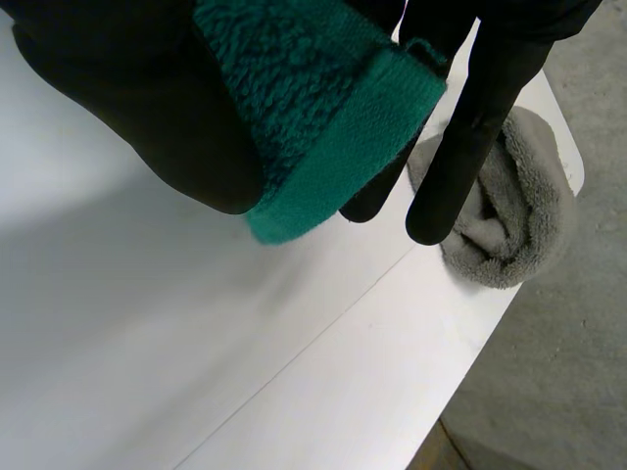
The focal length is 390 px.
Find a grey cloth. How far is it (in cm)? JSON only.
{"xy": [516, 220], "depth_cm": 33.8}
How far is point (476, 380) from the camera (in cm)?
108.7
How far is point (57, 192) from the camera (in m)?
0.196
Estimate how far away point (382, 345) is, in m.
0.300
